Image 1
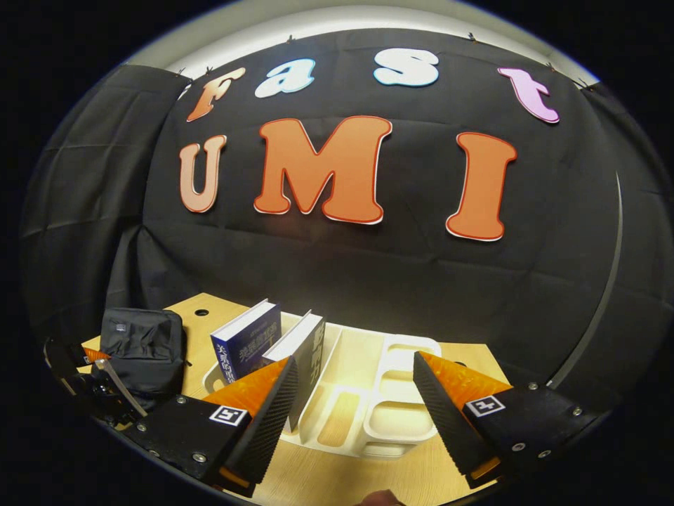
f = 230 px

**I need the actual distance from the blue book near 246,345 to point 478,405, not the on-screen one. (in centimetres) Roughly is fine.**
32 cm

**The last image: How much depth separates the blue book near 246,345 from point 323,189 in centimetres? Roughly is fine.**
23 cm

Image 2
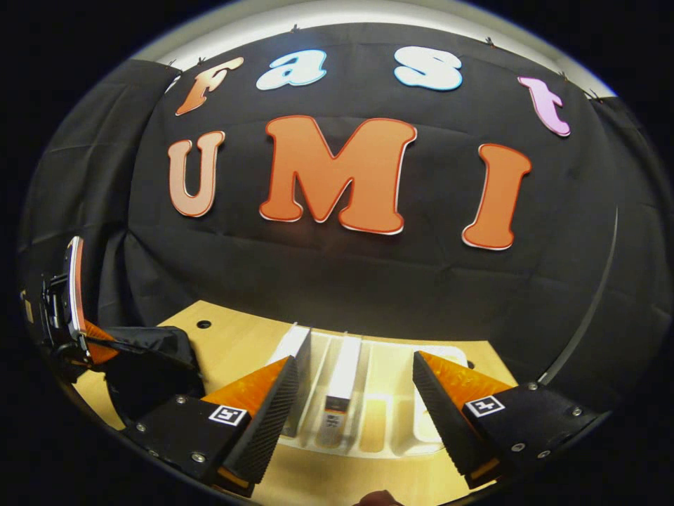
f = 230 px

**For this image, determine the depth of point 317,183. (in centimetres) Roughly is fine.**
50 cm

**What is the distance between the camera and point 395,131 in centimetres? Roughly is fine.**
43 cm

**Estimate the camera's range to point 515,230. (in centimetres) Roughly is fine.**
45 cm

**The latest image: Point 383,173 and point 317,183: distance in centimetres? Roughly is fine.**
15 cm

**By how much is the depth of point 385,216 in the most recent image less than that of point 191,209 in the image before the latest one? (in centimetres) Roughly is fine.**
18 cm

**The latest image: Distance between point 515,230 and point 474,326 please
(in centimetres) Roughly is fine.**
36 cm

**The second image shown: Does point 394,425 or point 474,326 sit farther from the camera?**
Point 474,326

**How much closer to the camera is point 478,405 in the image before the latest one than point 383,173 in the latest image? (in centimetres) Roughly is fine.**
41 cm

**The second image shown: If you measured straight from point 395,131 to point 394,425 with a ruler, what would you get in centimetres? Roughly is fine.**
70 cm

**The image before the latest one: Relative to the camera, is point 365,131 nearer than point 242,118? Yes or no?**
Yes

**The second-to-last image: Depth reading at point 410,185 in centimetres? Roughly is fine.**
48 cm

